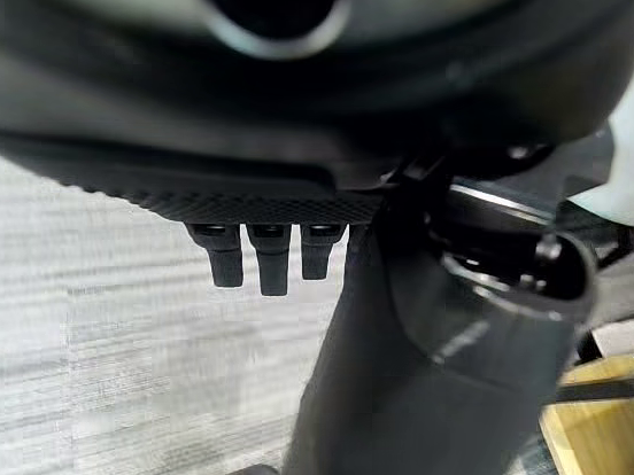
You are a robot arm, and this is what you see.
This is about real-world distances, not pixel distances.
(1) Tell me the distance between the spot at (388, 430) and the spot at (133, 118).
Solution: 7.1 cm
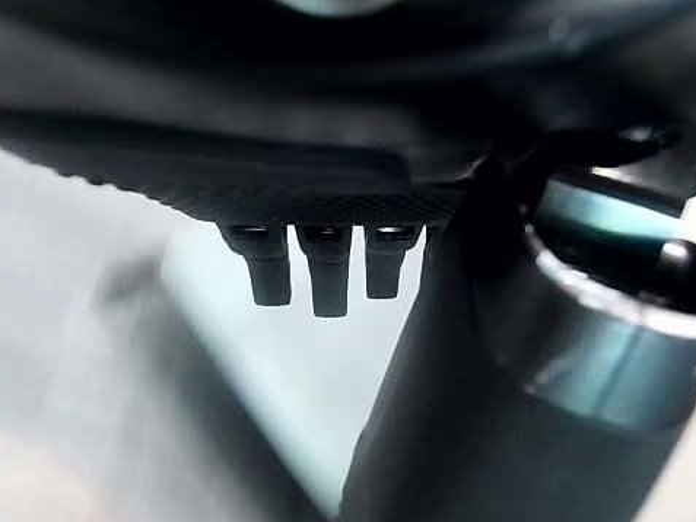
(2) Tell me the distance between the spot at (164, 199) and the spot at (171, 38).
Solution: 3.6 cm
